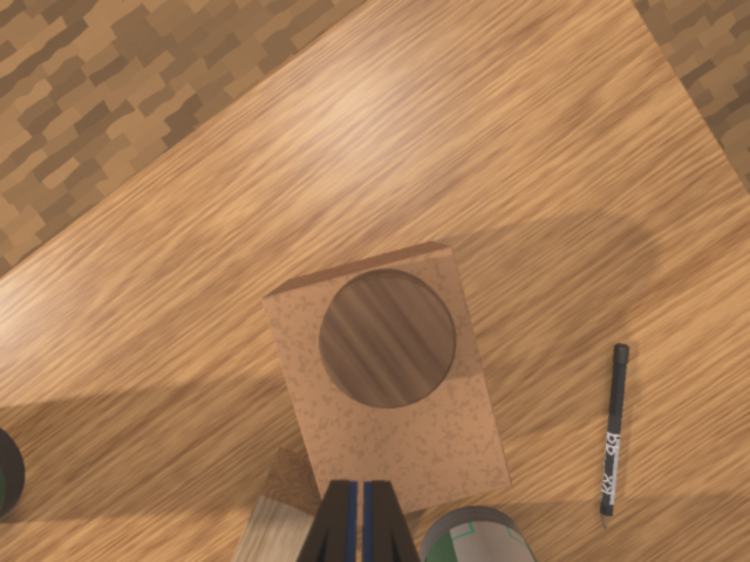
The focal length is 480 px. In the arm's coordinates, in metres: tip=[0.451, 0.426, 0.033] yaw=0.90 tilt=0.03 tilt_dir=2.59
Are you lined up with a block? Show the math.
Block: at (280, 512)
Where the gripper would land: (363, 383)
Error right in the picture: about -0.037 m
Error up in the picture: about -0.077 m
Picture right, in the arm's axes = (cos(yaw), sin(yaw)) = (cos(0.90), sin(0.90)) = (0.622, 0.783)
Picture up, in the arm's axes = (-sin(yaw), cos(yaw)) = (-0.783, 0.622)
Move = error right * picture right + error up * picture up = -0.037 * (0.622, 0.783) + (-0.077) * (-0.783, 0.622) = (0.037, -0.077) m
Target = tip + move = (0.451, 0.426) + (0.037, -0.077) = (0.488, 0.349) m
Length of the move = sqrt(0.037^2 + (-0.077)^2) = 0.085 m
Lined up (within 0.02 m)? 0.085 >= 0.02, so no
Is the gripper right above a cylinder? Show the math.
Cylinder: at (387, 338)
Where the gripper would land: (363, 383)
Error right in the picture: about 0.008 m
Error up in the picture: about 0.016 m
Picture right, in the arm's axes = (cos(yaw), sin(yaw)) = (cos(0.90), sin(0.90)) = (0.622, 0.783)
Picture up, in the arm's axes = (-sin(yaw), cos(yaw)) = (-0.783, 0.622)
Move = error right * picture right + error up * picture up = 0.008 * (0.622, 0.783) + 0.016 * (-0.783, 0.622) = (-0.008, 0.016) m
Target = tip + move = (0.451, 0.426) + (-0.008, 0.016) = (0.443, 0.442) m
Length of the move = sqrt((-0.008)^2 + 0.016^2) = 0.018 m
Lined up (within 0.02 m)? 0.018 < 0.02, so yes
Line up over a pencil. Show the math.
Pencil: at (613, 431)
Where the gripper would land: (363, 383)
Error right in the picture: about 0.138 m
Error up in the picture: about -0.053 m
Picture right, in the arm's axes = (cos(yaw), sin(yaw)) = (cos(0.90), sin(0.90)) = (0.622, 0.783)
Picture up, in the arm's axes = (-sin(yaw), cos(yaw)) = (-0.783, 0.622)
Move = error right * picture right + error up * picture up = 0.138 * (0.622, 0.783) + (-0.053) * (-0.783, 0.622) = (0.127, 0.075) m
Target = tip + move = (0.451, 0.426) + (0.127, 0.075) = (0.578, 0.501) m
Length of the move = sqrt(0.127^2 + 0.075^2) = 0.147 m
Lined up to begin with (within 0.02 m)? 0.147 >= 0.02, so no
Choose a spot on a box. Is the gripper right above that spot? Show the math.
Box: at (399, 441)
Where the gripper would land: (363, 383)
Error right in the picture: about 0.014 m
Error up in the picture: about -0.032 m
Picture right, in the arm's axes = (cos(yaw), sin(yaw)) = (cos(0.90), sin(0.90)) = (0.622, 0.783)
Picture up, in the arm's axes = (-sin(yaw), cos(yaw)) = (-0.783, 0.622)
Move = error right * picture right + error up * picture up = 0.014 * (0.622, 0.783) + (-0.032) * (-0.783, 0.622) = (0.034, -0.009) m
Target = tip + move = (0.451, 0.426) + (0.034, -0.009) = (0.485, 0.417) m
Length of the move = sqrt(0.034^2 + (-0.009)^2) = 0.035 m
Lined up (within 0.02 m)? 0.035 >= 0.02, so no
